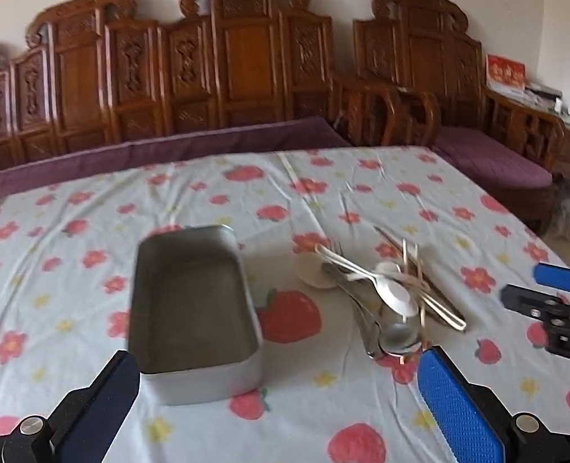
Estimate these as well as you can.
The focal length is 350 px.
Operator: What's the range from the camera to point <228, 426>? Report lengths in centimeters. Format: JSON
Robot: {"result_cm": 26.0}
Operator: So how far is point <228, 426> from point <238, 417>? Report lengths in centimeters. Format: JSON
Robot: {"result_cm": 1.3}
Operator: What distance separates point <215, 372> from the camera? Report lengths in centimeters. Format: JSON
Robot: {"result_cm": 25.7}
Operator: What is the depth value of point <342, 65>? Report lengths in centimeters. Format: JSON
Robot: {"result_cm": 138.5}
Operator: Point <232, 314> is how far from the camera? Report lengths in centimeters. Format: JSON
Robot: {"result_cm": 37.3}
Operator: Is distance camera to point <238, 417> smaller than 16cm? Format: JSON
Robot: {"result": false}
